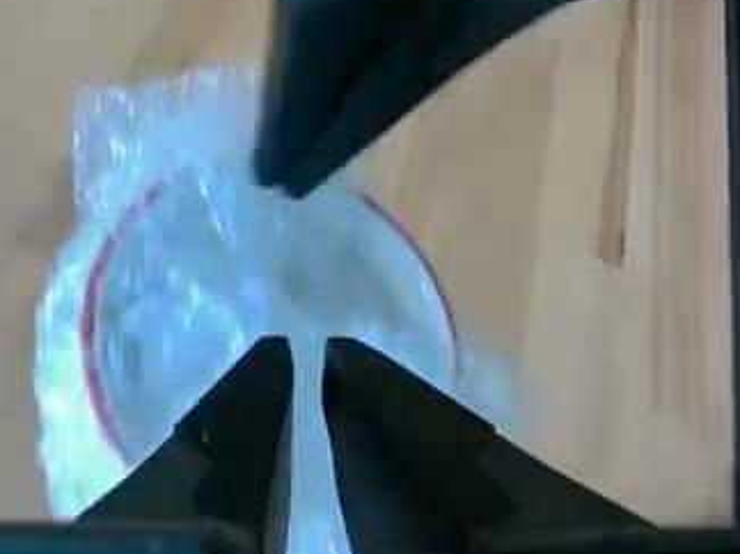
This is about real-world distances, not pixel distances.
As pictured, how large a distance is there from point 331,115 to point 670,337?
25.3 cm

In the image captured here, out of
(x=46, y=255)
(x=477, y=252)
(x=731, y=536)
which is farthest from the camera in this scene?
(x=477, y=252)

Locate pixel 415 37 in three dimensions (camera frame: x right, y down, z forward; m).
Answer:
(0.008, -0.043, 0.133)

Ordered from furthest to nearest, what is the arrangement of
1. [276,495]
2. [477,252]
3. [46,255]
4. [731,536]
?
[477,252]
[46,255]
[276,495]
[731,536]

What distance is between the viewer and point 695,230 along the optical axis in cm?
39.2

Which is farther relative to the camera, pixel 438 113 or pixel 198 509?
pixel 438 113

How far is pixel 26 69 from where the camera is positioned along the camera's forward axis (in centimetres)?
25.9

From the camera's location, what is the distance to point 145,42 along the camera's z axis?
289 mm

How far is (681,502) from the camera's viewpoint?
0.321m

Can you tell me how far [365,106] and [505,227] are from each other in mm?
197

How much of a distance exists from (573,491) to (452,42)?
89 millimetres

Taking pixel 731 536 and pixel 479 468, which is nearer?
pixel 731 536

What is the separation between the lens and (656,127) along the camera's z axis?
0.411 m

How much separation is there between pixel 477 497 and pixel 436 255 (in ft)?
0.825

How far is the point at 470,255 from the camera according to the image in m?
0.323

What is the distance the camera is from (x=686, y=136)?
0.419 meters

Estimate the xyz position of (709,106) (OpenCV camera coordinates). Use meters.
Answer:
(0.183, -0.095, 0.439)

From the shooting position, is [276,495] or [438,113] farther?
[438,113]

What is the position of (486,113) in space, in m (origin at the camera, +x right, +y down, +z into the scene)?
(0.053, -0.078, 0.360)

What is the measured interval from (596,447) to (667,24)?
271 mm

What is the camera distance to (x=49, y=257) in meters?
0.238

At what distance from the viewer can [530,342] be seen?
31.9cm

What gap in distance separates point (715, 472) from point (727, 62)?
252 millimetres
